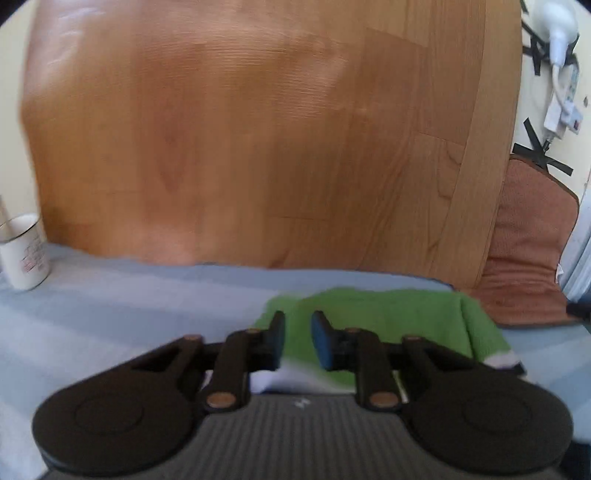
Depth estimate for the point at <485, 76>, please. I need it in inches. 10.6 in
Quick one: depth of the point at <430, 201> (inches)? 14.6 in
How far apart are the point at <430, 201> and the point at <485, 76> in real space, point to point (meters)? 0.222 m
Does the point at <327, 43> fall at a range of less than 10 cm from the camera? no
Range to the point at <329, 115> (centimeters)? 30.4 cm
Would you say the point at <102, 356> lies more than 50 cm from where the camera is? no
